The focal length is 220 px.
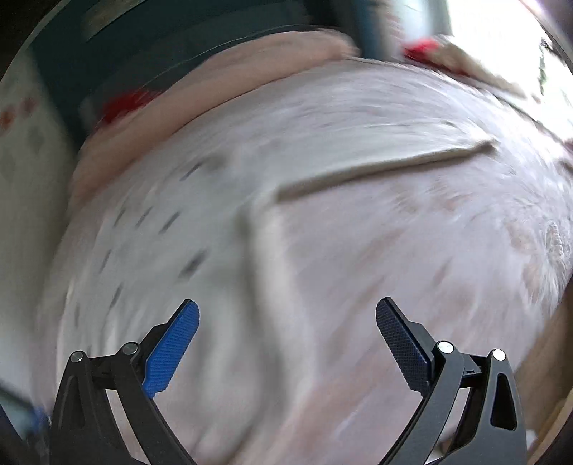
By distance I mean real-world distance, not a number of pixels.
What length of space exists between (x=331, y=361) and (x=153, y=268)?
23.8 cm

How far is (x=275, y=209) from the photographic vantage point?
0.825 ft

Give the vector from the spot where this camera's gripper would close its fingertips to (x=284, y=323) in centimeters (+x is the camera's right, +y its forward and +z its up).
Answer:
(-0.4, 3.7, -2.9)

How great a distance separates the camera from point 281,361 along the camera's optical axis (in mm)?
145

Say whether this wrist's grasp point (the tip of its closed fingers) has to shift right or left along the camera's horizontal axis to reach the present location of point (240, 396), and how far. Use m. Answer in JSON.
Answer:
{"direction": "left", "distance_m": 0.036}

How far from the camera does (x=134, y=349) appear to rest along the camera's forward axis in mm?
61

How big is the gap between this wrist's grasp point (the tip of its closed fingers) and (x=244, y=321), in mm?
66

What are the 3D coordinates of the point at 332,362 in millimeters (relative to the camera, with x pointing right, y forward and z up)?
(32, 142, -89)

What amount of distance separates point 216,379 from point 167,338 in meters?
0.10

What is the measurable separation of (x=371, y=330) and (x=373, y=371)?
1.26 inches

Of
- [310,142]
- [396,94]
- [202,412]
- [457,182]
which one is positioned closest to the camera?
[202,412]

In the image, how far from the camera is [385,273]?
0.17 m

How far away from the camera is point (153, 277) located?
0.24m

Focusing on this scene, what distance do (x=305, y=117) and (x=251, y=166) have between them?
0.19m

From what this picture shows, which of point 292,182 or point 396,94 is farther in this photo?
point 396,94

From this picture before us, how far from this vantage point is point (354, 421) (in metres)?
0.11

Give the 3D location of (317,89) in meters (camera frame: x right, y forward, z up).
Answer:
(0.087, 0.537, 0.446)

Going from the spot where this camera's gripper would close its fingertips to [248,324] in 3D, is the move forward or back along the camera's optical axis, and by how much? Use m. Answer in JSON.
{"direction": "forward", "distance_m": 0.043}

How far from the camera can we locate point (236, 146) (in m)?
0.40

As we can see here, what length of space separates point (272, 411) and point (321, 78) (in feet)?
2.84

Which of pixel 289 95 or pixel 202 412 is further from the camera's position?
pixel 289 95

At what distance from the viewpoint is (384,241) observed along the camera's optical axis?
0.626 feet

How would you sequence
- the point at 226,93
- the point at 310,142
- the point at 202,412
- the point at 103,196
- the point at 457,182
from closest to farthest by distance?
the point at 202,412, the point at 457,182, the point at 310,142, the point at 103,196, the point at 226,93

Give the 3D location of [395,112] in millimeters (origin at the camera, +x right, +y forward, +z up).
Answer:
(210, 341, 251)

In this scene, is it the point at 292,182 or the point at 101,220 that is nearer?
the point at 292,182

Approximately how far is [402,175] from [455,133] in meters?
0.18

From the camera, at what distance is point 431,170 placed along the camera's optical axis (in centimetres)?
23.0
